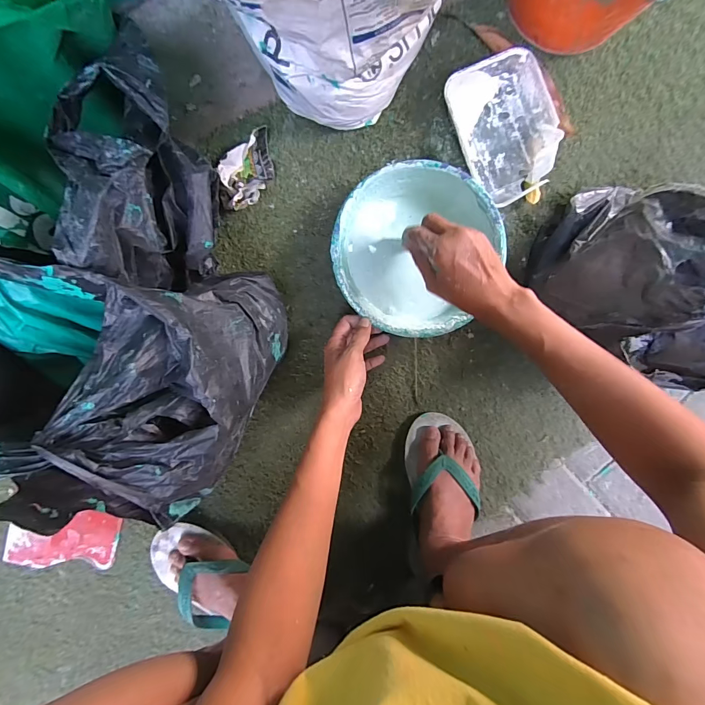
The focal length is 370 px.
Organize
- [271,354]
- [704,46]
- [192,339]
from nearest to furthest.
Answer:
[192,339]
[271,354]
[704,46]

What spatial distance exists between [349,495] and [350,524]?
47 millimetres

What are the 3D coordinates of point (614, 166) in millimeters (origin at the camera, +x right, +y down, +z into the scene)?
(356, -254, 505)

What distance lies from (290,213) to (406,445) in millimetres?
352

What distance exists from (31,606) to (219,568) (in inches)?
11.25

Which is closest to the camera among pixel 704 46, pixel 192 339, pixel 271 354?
pixel 192 339

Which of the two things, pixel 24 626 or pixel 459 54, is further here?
pixel 24 626

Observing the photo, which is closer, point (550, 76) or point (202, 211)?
point (202, 211)

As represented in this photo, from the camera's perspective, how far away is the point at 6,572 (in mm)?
520

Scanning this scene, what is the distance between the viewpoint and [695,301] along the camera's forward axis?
309 mm

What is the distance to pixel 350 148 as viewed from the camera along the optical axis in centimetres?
47.9

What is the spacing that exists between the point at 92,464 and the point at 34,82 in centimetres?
31.7

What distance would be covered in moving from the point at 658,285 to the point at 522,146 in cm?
25.7

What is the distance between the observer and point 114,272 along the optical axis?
286mm

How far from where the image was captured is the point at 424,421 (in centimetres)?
52.5

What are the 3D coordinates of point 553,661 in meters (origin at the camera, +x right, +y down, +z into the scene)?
(0.086, 0.132, 0.159)

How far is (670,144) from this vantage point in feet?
1.669

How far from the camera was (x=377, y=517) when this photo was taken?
0.547m

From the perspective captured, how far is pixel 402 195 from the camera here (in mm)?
477

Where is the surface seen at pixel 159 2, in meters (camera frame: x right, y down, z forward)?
(-0.233, -0.421, 0.447)

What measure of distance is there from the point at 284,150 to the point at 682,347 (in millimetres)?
541

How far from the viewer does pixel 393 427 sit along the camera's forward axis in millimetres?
531

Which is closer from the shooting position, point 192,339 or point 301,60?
point 192,339
